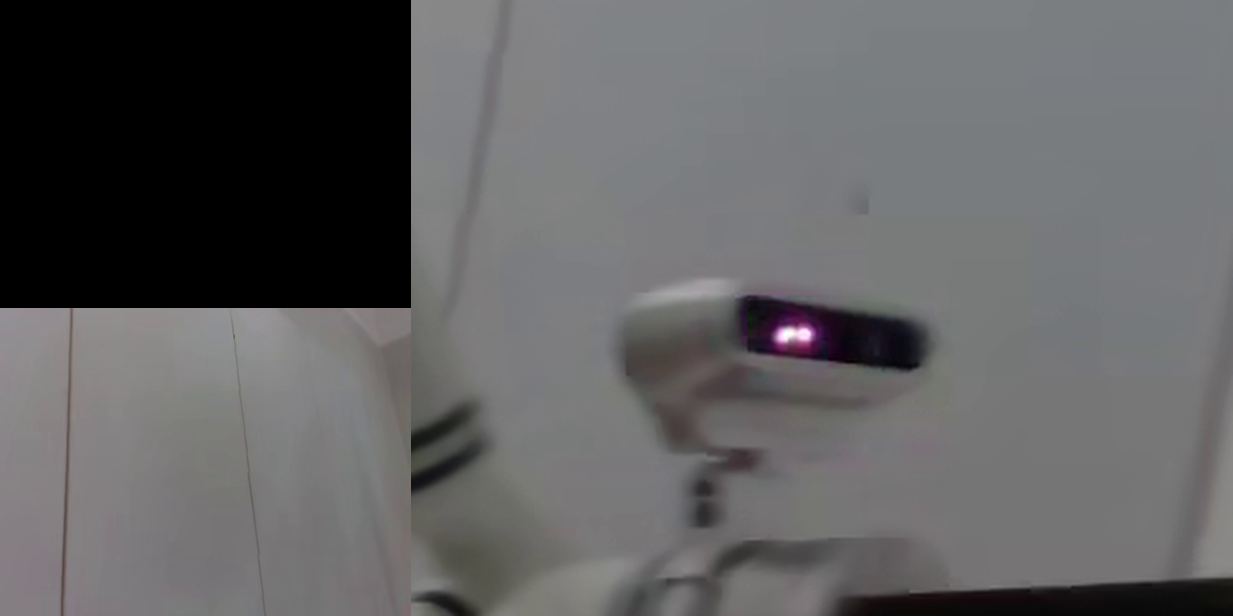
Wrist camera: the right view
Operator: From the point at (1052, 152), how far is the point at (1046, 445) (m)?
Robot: I get 0.269 meters.
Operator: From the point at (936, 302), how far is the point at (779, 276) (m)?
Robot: I get 0.145 meters.
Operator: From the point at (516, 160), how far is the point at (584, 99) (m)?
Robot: I get 0.083 meters.
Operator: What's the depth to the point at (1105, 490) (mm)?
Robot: 1380 millimeters from the camera.
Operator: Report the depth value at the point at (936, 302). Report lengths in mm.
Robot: It's roughly 1395 millimeters from the lens.
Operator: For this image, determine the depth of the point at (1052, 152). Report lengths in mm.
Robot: Its depth is about 1399 millimeters.
